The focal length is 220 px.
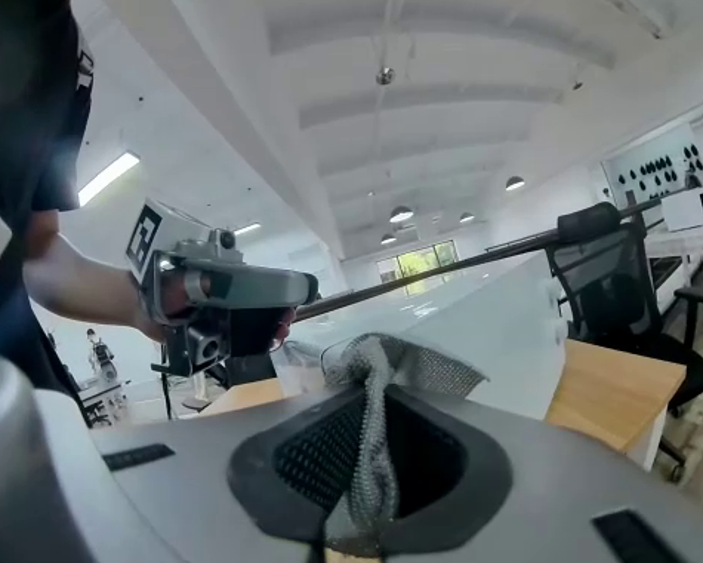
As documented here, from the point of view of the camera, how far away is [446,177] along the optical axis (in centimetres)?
536.0

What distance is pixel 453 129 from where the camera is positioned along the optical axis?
12.025ft

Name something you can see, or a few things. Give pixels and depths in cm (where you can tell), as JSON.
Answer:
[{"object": "white wall", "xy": [500, 307], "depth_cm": 20.7}, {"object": "grey mesh cloth", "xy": [373, 385]}]

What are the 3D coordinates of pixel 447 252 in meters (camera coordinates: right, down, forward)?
(2.971, -0.896, 6.477)

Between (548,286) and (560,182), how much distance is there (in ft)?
20.86

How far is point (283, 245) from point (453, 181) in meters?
5.04

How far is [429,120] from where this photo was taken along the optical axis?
11.101 ft

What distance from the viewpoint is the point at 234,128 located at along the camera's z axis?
115.1cm

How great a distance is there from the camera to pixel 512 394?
199mm

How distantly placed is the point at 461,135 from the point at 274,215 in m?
4.73

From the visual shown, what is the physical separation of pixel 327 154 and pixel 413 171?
2196 millimetres

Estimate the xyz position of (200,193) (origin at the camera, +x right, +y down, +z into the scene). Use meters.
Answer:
(-3.031, -1.699, 3.910)

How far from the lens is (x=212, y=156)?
311.8 cm

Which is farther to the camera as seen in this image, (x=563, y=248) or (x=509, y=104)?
(x=509, y=104)

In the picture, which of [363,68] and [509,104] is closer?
[363,68]

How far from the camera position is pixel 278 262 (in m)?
5.83

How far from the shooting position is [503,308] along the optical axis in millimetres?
210

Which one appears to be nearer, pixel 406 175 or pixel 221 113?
pixel 221 113
